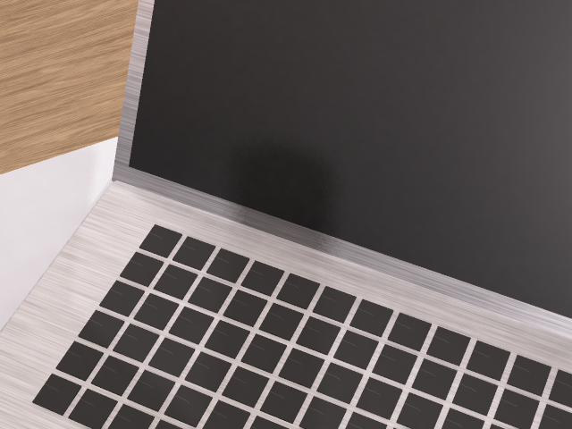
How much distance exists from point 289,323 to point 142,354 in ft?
0.228

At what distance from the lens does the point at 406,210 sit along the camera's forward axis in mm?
479

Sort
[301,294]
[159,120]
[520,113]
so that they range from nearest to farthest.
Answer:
1. [520,113]
2. [301,294]
3. [159,120]

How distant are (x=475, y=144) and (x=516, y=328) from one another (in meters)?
0.088

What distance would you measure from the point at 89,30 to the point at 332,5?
128.3cm

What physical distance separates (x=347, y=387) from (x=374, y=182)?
98mm

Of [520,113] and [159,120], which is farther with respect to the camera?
[159,120]

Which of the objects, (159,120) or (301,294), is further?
(159,120)

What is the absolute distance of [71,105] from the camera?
1572 millimetres

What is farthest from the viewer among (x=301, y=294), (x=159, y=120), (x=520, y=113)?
(x=159, y=120)

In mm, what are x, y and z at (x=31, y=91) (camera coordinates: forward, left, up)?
(1595, 401, 194)

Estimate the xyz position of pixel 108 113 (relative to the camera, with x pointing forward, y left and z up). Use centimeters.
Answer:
(155.8, 27.3, 15.5)

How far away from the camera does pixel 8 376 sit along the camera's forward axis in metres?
0.462

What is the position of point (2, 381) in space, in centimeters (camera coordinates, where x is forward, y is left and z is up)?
(46.1, 12.9, -7.6)

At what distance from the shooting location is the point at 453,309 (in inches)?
18.81

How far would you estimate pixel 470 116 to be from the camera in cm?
45.5

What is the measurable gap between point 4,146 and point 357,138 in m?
1.141

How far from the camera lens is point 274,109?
0.490m

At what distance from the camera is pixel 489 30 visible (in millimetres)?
442

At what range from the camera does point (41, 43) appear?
5.468 ft

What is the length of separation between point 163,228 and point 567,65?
8.34 inches

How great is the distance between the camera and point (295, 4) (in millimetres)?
472
